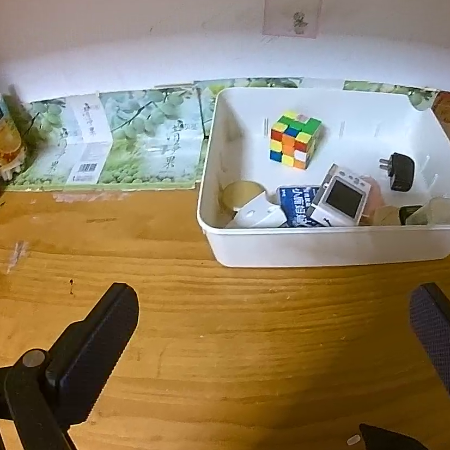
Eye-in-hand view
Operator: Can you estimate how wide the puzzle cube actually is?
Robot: The true width of the puzzle cube is 2.4 inches.
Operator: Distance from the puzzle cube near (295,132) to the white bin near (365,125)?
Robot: The white bin near (365,125) and the puzzle cube near (295,132) sit about 5.3 inches from each other.
